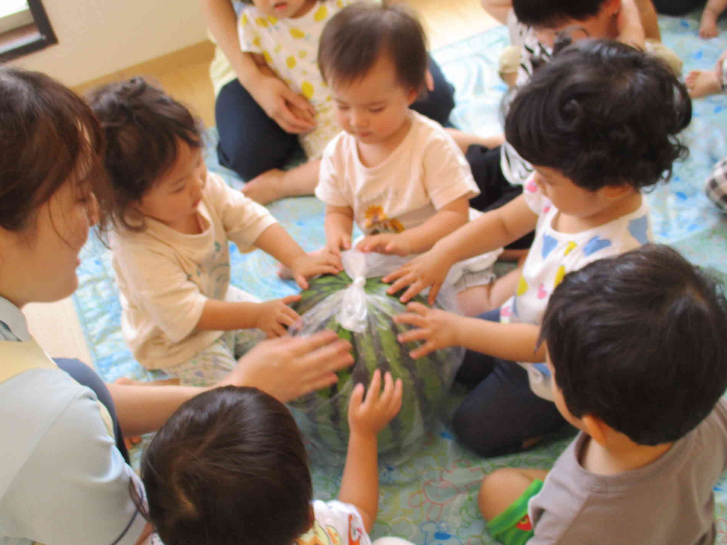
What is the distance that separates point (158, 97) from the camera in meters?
1.08

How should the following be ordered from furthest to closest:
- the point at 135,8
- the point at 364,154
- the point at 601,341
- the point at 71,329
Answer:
the point at 135,8 > the point at 71,329 > the point at 364,154 > the point at 601,341

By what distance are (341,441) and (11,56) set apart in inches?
82.6

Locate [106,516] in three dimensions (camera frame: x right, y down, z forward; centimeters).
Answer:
(-33, 31, 79)

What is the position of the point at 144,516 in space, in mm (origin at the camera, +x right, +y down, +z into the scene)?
(-301, 337, 849)

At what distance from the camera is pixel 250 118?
6.16 ft

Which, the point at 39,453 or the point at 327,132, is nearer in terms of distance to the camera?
the point at 39,453

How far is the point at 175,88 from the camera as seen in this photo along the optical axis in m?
2.55

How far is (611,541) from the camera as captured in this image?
78cm

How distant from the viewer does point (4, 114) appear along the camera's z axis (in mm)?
709

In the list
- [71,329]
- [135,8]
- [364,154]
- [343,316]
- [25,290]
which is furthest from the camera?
[135,8]

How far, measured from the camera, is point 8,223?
73 centimetres

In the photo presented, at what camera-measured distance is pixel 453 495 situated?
119 centimetres

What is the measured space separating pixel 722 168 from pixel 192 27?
207 centimetres

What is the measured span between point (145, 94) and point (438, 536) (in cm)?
95

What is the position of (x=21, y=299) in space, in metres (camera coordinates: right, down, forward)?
(-0.46, 0.04, 0.83)

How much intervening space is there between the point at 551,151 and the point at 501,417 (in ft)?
1.73

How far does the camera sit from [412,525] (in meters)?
1.15

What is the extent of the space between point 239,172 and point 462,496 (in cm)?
120

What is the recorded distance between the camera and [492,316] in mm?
1307

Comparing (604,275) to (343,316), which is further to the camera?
(343,316)

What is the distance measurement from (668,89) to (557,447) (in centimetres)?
70

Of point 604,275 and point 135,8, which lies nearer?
point 604,275
